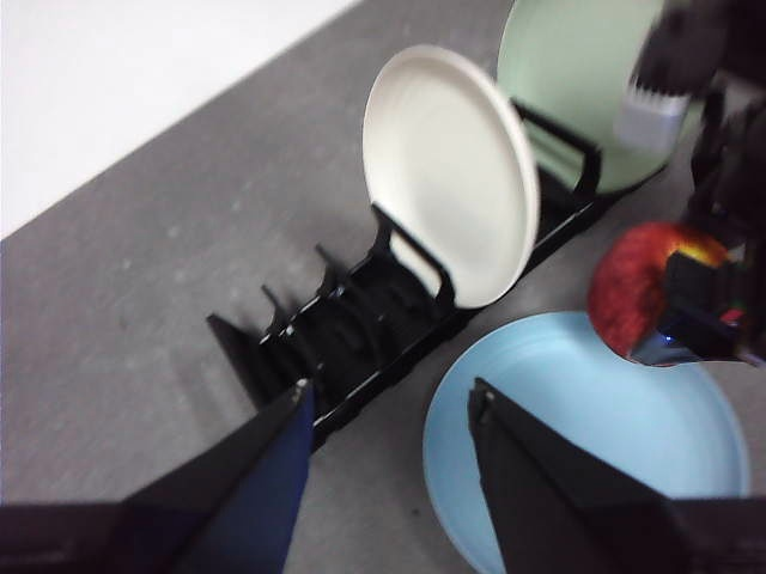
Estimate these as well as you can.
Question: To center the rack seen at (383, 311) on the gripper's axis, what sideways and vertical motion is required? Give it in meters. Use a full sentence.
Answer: The sideways and vertical offset from the gripper's axis to the rack seen at (383, 311) is 0.008 meters to the left and 0.118 meters down.

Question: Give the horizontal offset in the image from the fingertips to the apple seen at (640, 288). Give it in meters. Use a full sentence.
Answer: Taken left-right from the claw, the apple seen at (640, 288) is located 0.137 meters to the right.

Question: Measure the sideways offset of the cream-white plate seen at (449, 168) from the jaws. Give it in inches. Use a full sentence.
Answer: The side offset from the fingertips to the cream-white plate seen at (449, 168) works out to 1.8 inches to the right.

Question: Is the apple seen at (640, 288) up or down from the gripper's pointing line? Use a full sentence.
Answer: For pointing at the apple seen at (640, 288), the required vertical shift in the tool frame is down.

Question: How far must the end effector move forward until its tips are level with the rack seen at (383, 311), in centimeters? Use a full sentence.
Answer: The axial distance from the jaws to the rack seen at (383, 311) is 33.2 centimeters.

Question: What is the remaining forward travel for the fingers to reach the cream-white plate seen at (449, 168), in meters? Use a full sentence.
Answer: For the fingertips to be even with the cream-white plate seen at (449, 168), the arm must advance 0.327 meters.

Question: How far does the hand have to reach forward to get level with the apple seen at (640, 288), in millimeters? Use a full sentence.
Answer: In the gripper's forward direction, the gap from the tips to the apple seen at (640, 288) measures 165 millimeters.

